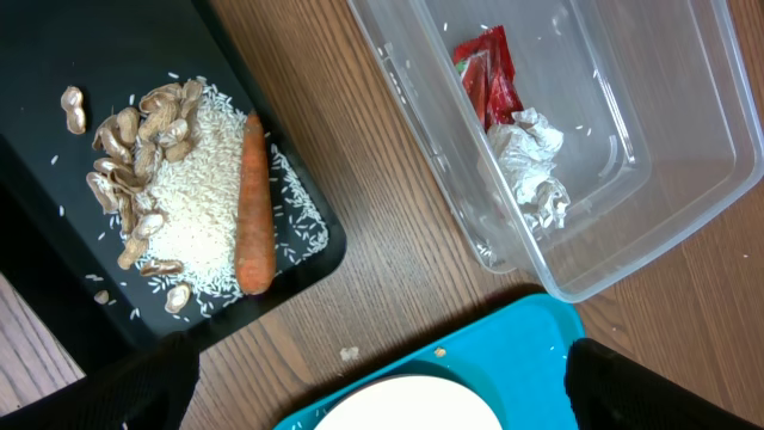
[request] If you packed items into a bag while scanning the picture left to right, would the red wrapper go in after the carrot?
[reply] Yes
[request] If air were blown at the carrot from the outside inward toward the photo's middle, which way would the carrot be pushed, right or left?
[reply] Right
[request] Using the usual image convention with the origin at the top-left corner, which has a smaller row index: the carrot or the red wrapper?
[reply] The red wrapper
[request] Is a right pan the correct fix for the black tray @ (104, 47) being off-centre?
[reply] No
